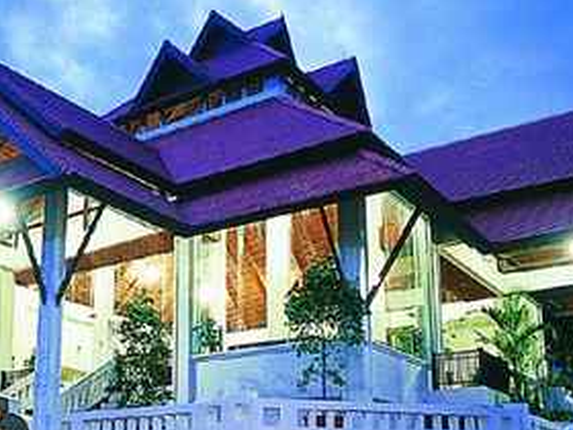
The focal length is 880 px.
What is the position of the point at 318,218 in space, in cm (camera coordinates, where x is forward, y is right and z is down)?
(2113, 71, 8)

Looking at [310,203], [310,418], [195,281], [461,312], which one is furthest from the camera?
[461,312]

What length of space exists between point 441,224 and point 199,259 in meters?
5.33

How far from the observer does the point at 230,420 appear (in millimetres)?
11943

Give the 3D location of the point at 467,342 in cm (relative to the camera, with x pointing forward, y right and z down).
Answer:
(2601, 510, 368)

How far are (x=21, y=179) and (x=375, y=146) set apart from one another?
700cm

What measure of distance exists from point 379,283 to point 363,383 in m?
1.98

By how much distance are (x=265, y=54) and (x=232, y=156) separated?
6.45m

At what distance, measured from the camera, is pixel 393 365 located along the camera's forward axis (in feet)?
54.7

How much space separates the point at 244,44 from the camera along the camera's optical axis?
26.4 m

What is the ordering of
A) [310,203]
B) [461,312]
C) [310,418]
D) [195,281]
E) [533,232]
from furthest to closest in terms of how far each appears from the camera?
1. [461,312]
2. [533,232]
3. [195,281]
4. [310,203]
5. [310,418]

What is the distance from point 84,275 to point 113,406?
7620 millimetres

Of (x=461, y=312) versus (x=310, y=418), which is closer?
(x=310, y=418)

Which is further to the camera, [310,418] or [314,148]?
[314,148]

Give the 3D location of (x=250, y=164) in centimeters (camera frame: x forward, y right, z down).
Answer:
(1758, -73, -99)

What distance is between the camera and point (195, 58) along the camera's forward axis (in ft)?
91.1

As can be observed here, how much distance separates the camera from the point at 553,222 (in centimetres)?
2193

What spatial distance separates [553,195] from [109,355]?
12.3m

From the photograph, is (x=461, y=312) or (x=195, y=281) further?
(x=461, y=312)

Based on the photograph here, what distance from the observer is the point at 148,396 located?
668 inches

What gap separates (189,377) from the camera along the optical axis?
17398mm

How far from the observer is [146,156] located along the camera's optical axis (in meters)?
18.9

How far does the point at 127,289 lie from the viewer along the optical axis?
2471 centimetres
